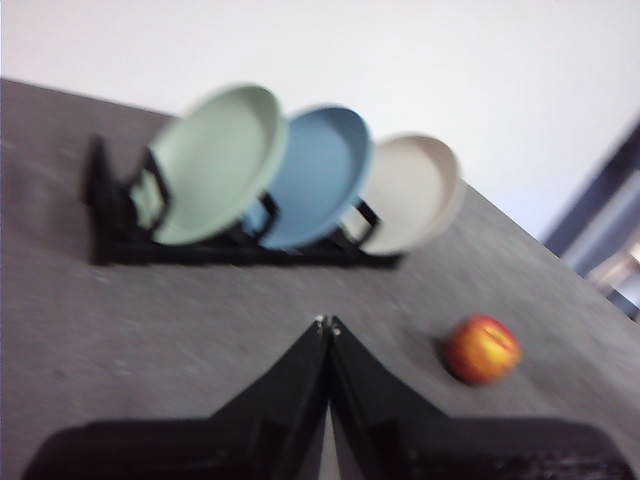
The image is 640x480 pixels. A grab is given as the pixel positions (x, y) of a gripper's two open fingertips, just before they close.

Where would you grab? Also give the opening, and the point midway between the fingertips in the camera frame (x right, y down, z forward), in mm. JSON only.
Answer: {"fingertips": [[448, 324], [512, 377]], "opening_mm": 87, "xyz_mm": [172, 124, 517]}

